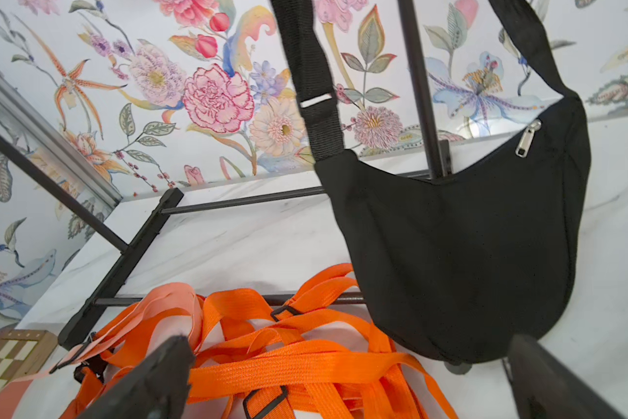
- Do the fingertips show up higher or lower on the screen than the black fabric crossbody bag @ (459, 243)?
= Lower
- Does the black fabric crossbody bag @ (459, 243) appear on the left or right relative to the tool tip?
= right
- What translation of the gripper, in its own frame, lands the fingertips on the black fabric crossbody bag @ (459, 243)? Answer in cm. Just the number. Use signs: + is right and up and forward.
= [11.0, -12.1, 20.2]
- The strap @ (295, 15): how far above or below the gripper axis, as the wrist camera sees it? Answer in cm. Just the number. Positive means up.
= 7.7
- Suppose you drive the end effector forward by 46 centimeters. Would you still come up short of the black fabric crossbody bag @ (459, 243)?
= No
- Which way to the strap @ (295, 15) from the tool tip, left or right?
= left
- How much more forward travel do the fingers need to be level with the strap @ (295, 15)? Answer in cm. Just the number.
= 15.8
